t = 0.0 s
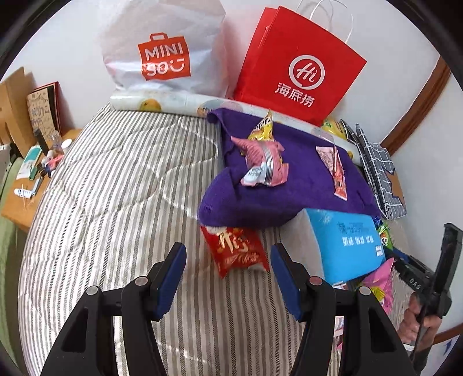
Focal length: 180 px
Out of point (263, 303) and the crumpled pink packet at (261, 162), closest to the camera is point (263, 303).
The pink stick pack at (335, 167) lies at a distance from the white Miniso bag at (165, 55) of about 38.8 cm.
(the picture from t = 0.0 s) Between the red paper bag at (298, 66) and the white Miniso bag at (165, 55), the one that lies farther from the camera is the red paper bag.
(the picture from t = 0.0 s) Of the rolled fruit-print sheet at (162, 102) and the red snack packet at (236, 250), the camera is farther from the rolled fruit-print sheet.
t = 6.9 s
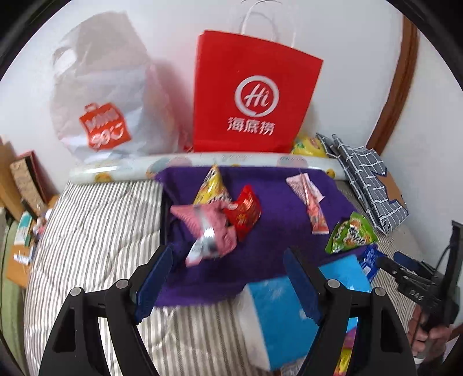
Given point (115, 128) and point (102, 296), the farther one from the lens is point (115, 128).
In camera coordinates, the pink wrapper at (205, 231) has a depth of 18.4 cm.
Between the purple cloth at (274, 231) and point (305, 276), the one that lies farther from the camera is the purple cloth at (274, 231).
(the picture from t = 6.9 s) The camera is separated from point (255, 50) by 21.8 cm.
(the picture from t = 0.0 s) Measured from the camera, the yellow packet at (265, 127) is 25.5 cm away.
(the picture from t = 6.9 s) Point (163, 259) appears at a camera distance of 9.4 cm.
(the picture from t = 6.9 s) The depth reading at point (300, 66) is 23.8 cm.
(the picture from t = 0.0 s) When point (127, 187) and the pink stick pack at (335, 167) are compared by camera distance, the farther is the pink stick pack at (335, 167).
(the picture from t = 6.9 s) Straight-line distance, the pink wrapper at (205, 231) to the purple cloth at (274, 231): 12.1 cm.
